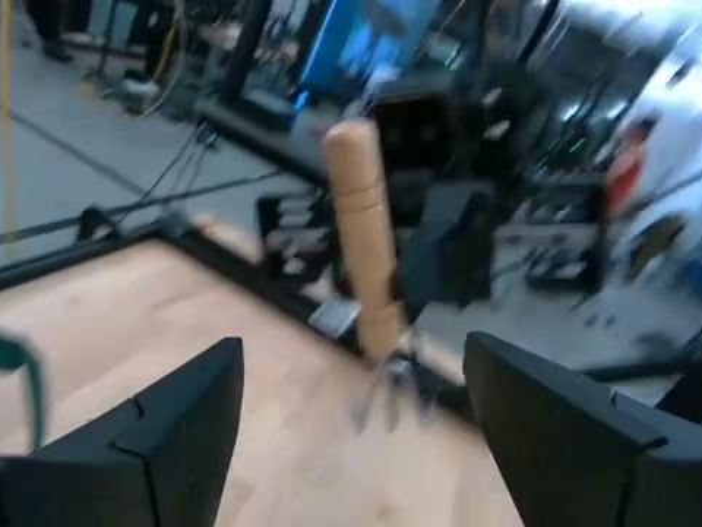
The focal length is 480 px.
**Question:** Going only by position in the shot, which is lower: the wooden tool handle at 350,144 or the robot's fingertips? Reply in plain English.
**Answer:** The robot's fingertips are lower in the shot.

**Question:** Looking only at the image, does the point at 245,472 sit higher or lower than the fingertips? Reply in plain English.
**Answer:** In the image, the point at 245,472 appears lower than the fingertips.

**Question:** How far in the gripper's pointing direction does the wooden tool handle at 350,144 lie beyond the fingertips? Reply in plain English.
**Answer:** For the fingertips to be even with the wooden tool handle at 350,144, the arm must advance 65 millimeters.

